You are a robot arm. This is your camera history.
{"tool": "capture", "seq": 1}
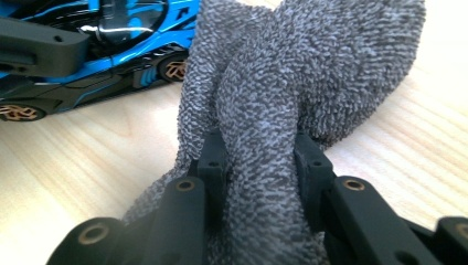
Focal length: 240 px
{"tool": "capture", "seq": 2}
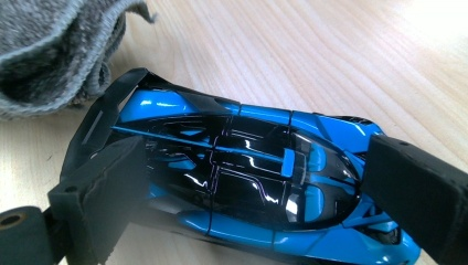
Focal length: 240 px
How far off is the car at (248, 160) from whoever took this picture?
Approximately 3.6 inches.
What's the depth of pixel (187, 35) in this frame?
Approximately 7.0 inches.
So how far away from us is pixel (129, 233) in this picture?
Approximately 4.4 inches.
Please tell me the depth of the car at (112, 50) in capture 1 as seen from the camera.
Approximately 4.4 inches.
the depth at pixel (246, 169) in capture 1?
Approximately 2.5 inches.
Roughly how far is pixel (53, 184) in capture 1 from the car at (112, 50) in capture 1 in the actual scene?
Approximately 3.0 inches.
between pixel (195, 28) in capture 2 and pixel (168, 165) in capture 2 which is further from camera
Pixel (195, 28) in capture 2.
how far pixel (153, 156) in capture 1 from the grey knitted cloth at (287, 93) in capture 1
Approximately 3.1 inches.
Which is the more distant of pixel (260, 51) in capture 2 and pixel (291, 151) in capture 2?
Pixel (260, 51) in capture 2.
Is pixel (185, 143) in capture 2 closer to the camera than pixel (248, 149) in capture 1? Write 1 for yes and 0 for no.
0
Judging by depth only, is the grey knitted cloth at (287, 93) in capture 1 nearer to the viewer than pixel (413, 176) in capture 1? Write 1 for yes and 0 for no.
1
